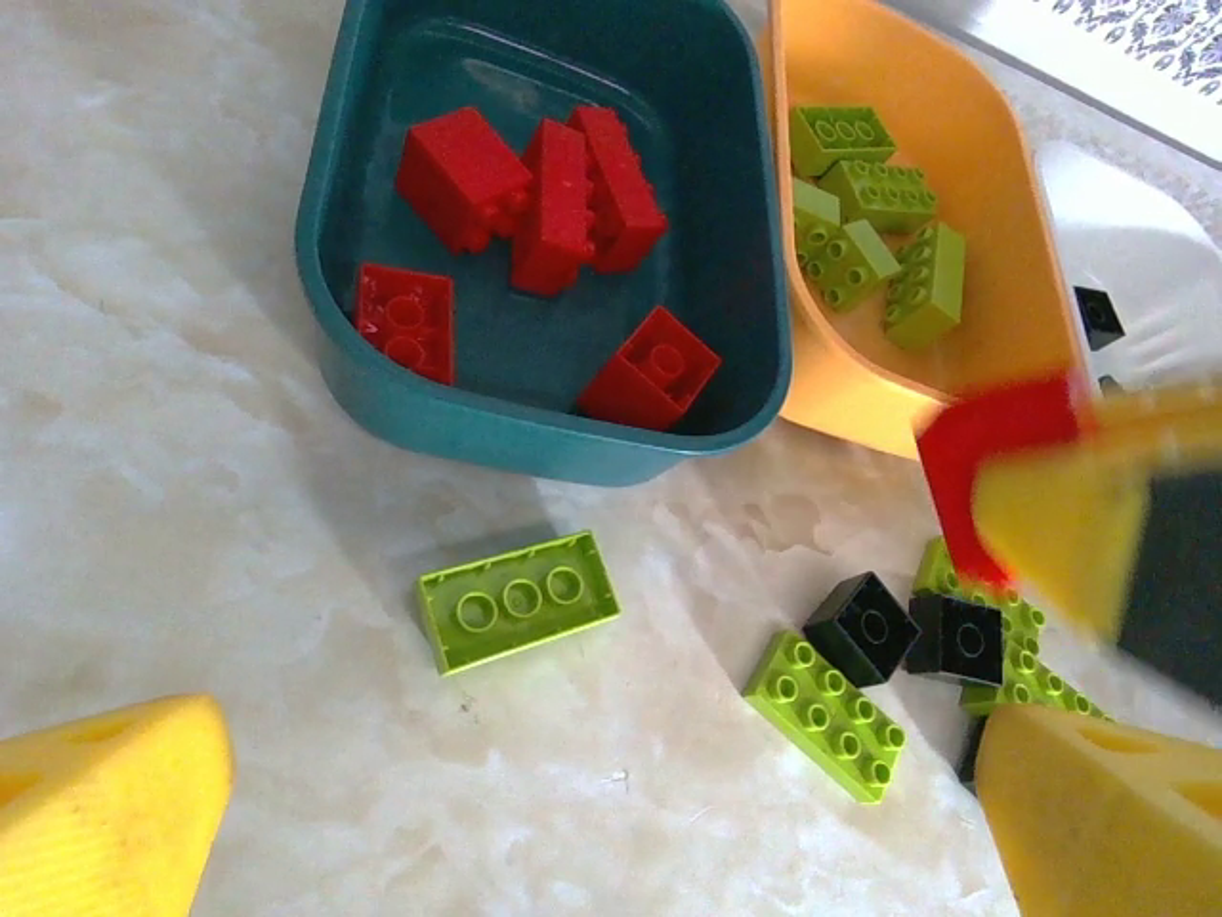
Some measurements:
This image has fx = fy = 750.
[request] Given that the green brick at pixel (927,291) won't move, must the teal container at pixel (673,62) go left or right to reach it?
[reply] right
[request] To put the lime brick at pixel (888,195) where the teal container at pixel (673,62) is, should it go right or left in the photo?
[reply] left
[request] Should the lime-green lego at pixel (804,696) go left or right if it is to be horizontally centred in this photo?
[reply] left
